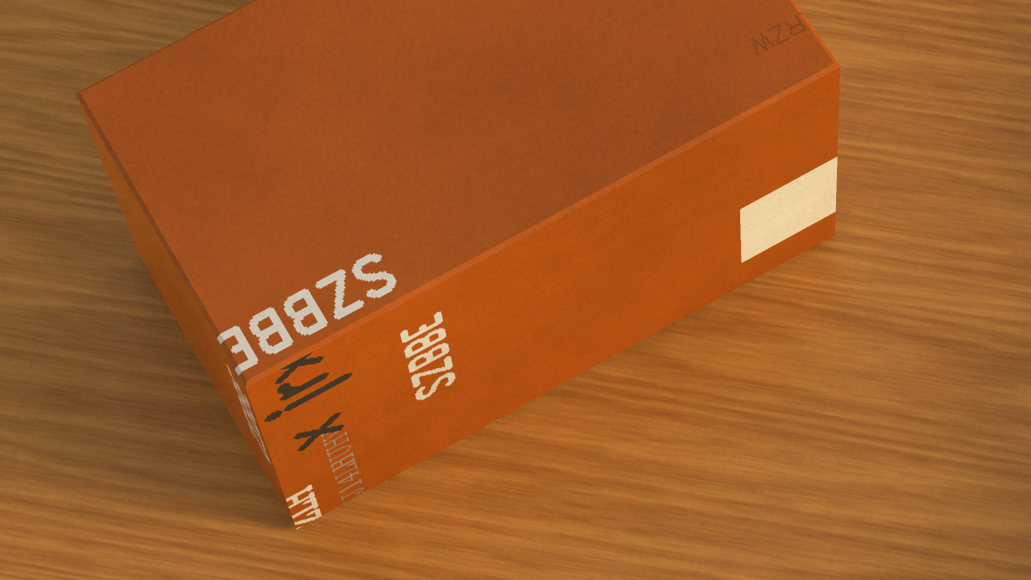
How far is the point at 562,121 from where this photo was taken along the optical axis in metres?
0.625

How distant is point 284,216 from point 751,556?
11.4 cm

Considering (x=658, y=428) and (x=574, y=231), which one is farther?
(x=658, y=428)

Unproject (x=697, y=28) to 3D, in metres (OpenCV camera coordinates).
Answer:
(0.032, -0.046, 0.631)

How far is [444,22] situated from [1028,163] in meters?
0.130

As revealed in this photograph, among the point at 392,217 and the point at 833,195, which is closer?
the point at 392,217

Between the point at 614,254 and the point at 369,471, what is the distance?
66mm

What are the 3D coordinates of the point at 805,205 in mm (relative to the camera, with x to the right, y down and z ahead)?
(55, -16, 671)

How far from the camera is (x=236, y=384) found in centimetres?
62.7

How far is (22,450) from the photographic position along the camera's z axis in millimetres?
685

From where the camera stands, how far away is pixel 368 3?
638mm

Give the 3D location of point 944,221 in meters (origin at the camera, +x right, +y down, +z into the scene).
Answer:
(0.083, -0.013, 0.691)

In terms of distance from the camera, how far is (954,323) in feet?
2.239

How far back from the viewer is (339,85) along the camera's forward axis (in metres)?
0.631

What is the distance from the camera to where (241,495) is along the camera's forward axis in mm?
678

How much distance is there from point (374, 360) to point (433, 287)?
2.1 cm

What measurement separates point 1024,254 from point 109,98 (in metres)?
0.181

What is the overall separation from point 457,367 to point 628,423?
0.148ft

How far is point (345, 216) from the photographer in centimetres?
62.1

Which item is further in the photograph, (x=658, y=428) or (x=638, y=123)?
(x=658, y=428)

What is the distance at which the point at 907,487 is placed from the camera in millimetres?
670
